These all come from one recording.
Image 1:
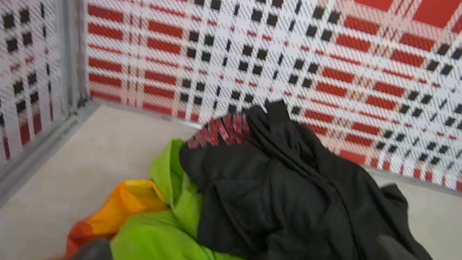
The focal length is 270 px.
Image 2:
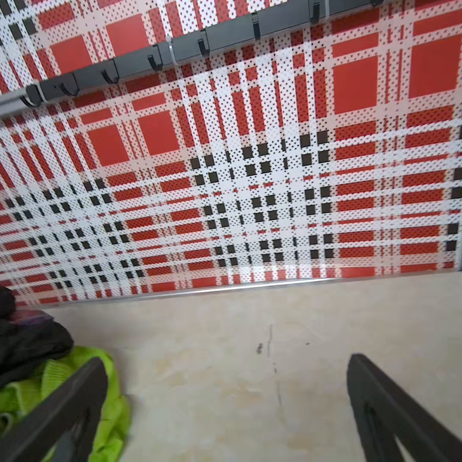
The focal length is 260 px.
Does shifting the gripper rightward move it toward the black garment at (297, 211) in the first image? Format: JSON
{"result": true}

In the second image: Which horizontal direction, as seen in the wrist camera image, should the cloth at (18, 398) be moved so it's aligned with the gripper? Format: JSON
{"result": "right"}

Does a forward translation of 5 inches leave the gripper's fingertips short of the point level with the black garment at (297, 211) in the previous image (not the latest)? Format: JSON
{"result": false}

